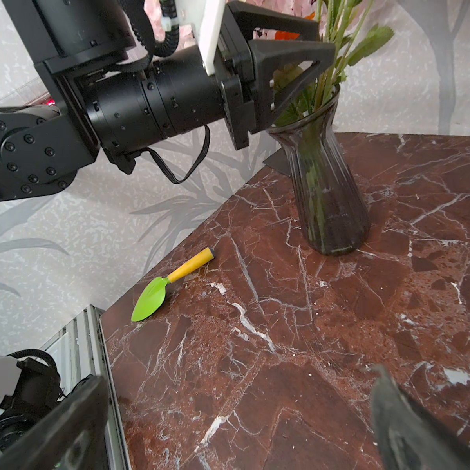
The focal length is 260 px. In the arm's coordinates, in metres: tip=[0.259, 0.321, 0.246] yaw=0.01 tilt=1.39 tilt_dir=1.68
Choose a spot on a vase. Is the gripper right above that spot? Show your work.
Vase: pixel (333, 217)
Where the gripper would land: below the picture
Offset right in the picture ≈ 0.066 m
Offset up in the picture ≈ 0.269 m
Picture right, in the arm's axes = (cos(yaw), sin(yaw)) = (cos(0.01), sin(0.01)) = (1.000, 0.010)
Picture up, in the arm's axes = (-sin(yaw), cos(yaw)) = (-0.010, 1.000)
Move = offset right × picture right + offset up × picture up = 0.066 × (1.000, 0.010) + 0.269 × (-0.010, 1.000) = (0.063, 0.270) m
Goal = tip + move = (0.259, 0.321) + (0.063, 0.270) = (0.322, 0.591) m
Length of the move = √(0.063² + 0.270²) = 0.277 m
Lined up (within 0.02 m)? 0.277 ≥ 0.02, so no
